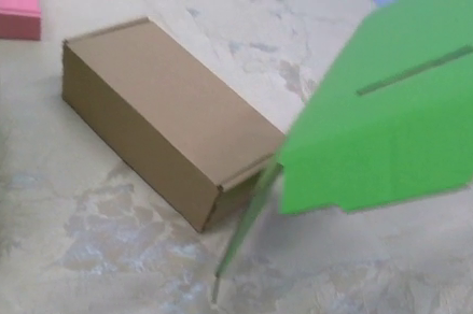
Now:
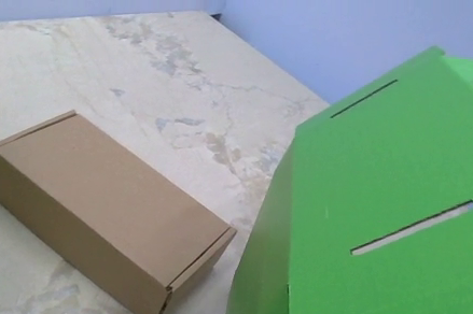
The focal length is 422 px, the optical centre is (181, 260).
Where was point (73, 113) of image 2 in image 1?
[146, 19]
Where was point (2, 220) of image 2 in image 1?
[69, 119]
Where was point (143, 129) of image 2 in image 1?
[216, 50]
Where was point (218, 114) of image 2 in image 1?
[296, 43]
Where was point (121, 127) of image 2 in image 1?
[193, 46]
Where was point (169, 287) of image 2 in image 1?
[220, 187]
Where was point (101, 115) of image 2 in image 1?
[175, 33]
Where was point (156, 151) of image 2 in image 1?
[226, 72]
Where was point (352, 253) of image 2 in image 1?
moved
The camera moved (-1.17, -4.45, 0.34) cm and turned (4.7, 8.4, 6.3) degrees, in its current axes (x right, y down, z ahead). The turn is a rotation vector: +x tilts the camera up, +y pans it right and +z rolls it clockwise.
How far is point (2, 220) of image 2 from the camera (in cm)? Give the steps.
Same point in image 1: (69, 119)
Lens distortion: small
Corrected for the turn = (69, 119) rotated by (-4.7, -8.4, -6.3) degrees = (-11, 167)
Parallax in y = 167 - 220 = -53 px
Pixels from centre = 167 - 260 = -93 px
Depth = (focal length · move down - pixels from centre · move ahead) / parallax = (422 · (-4.45) - (-93) · 0.34) / (-53) = (-1877.9 - (-31.62)) / (-53) = -1846.28 / (-53) = 34.8 cm
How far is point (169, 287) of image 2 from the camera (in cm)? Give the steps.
Same point in image 1: (220, 187)
Lens distortion: small
Corrected for the turn = (220, 187) rotated by (-4.7, -8.4, -6.3) degrees = (152, 222)
Parallax in y = 222 - 287 = -65 px
Pixels from centre = 222 - 260 = -38 px
Depth = (focal length · move down - pixels from centre · move ahead) / parallax = (422 · (-4.45) - (-38) · 0.34) / (-65) = (-1877.9 - (-12.92)) / (-65) = -1864.98 / (-65) = 28.7 cm
